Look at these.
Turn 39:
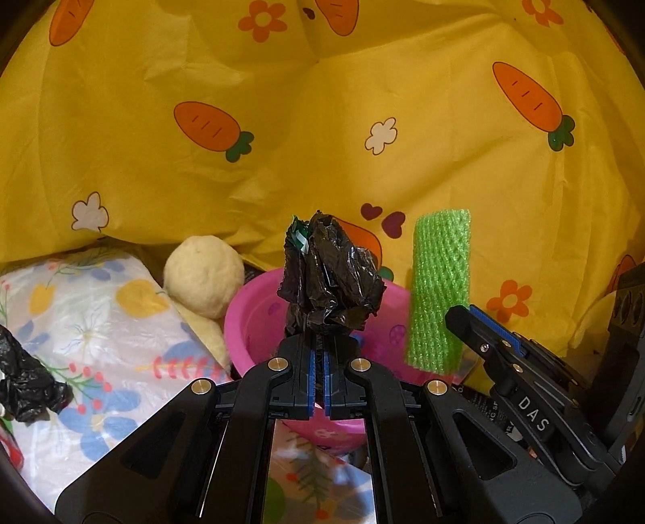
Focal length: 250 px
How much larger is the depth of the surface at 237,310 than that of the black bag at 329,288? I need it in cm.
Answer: The gap is 13.5 centimeters.
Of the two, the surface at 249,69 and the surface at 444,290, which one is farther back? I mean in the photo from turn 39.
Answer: It would be the surface at 249,69.
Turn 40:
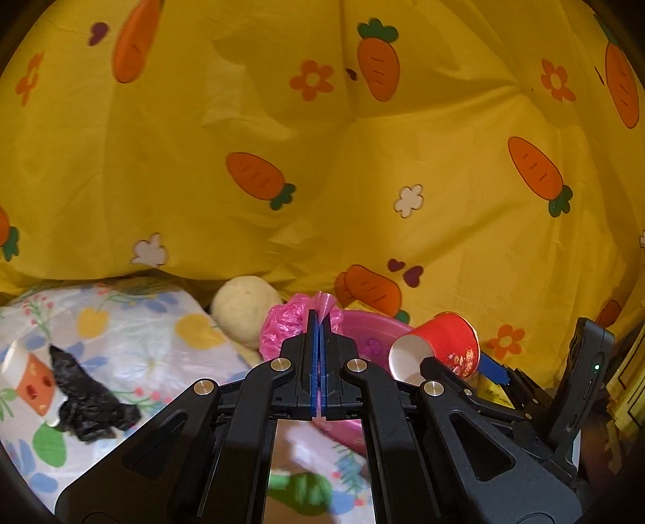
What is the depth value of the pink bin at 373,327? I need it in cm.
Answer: Approximately 41.0 centimeters.
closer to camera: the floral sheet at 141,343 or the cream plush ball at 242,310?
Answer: Going with the floral sheet.
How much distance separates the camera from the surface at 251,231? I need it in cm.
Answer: It's 51.8 centimeters away.
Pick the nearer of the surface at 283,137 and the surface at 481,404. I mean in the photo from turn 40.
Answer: Going with the surface at 481,404.
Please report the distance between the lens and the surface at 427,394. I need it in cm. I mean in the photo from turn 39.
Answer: I'd estimate 6.3 centimeters.
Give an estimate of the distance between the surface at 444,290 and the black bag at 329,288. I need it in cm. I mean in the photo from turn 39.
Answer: It comes to 10.5 centimeters.
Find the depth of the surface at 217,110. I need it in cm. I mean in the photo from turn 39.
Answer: The depth is 34.7 centimeters.
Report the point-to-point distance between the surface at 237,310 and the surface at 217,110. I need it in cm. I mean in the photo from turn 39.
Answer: That's roughly 34.5 centimeters.
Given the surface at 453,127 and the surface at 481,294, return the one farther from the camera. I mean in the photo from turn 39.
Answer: It's the surface at 481,294.
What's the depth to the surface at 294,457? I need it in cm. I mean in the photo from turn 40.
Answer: 20.7 centimeters or so.
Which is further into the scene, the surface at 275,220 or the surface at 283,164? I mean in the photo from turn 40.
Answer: the surface at 275,220
